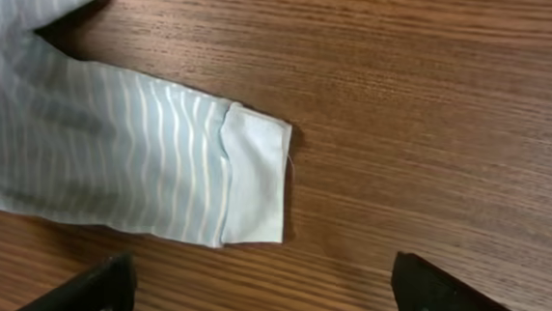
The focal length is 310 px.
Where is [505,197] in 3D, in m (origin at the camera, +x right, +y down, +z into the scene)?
(0.109, 0.020, 0.149)

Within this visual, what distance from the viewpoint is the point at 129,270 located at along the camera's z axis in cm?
9.0

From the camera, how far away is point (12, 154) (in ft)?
0.671

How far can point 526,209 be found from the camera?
14.8 cm

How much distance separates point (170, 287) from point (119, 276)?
12.8 centimetres

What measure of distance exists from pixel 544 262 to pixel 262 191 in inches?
5.55

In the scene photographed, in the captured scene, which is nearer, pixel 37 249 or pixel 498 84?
pixel 498 84

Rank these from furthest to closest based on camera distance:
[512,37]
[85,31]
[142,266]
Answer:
[142,266] > [85,31] > [512,37]

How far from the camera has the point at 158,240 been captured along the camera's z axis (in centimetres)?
19.3

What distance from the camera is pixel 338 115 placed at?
15.7cm

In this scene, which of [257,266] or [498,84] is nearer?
[498,84]

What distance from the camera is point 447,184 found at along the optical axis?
0.153 metres

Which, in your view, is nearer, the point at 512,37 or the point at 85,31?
the point at 512,37

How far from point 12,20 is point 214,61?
0.440 feet

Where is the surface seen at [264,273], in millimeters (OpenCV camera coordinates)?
(-6, 69, 182)

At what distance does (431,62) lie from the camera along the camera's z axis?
0.473 ft

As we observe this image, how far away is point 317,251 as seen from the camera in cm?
17.3

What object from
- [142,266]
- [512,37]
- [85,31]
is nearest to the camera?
[512,37]

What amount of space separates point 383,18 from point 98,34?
155mm

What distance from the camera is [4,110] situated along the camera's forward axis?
19.9 cm

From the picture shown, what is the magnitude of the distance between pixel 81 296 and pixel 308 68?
0.130m

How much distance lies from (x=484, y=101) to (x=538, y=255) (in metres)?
0.078

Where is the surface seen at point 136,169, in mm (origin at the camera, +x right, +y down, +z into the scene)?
(-84, 8, 187)
